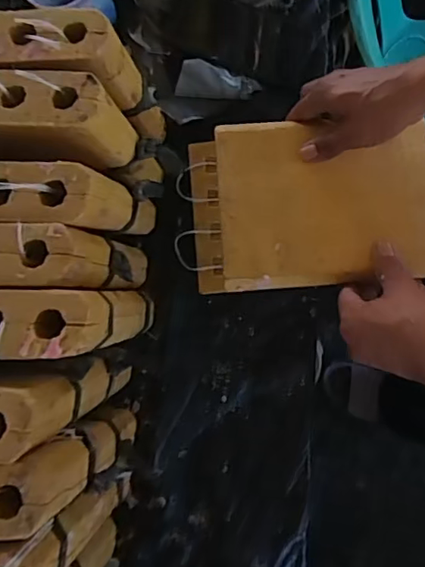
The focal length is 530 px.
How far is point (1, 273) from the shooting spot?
1.291ft

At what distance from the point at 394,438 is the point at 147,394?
796mm

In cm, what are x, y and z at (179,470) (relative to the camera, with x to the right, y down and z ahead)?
(-2.7, 18.0, 59.7)

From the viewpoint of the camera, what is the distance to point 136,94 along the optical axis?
47.5 cm

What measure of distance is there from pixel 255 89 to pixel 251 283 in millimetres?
227

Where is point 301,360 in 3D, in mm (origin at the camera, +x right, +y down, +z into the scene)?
(92, 74, 557)

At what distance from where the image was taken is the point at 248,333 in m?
0.566

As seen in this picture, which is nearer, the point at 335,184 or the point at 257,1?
the point at 335,184

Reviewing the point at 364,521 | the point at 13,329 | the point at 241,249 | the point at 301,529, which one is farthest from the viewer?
the point at 364,521

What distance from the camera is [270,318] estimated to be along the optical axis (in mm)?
567

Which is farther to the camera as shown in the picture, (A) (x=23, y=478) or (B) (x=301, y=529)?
(B) (x=301, y=529)

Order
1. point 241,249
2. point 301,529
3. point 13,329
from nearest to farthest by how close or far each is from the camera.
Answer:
point 13,329 → point 241,249 → point 301,529

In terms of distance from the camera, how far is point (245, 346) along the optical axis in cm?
56.8

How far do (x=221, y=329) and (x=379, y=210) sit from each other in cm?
20.6

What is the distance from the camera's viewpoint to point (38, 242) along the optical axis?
0.393m

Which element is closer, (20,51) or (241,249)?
(20,51)

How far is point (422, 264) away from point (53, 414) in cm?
31.6

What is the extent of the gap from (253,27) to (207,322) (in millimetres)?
332

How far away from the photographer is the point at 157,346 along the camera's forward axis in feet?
1.909

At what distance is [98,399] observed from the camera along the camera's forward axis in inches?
20.13

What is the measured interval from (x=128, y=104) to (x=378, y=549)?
1.089 m

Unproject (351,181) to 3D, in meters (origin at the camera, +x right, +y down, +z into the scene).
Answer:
(0.133, -0.097, 0.488)

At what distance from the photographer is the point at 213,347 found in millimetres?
575
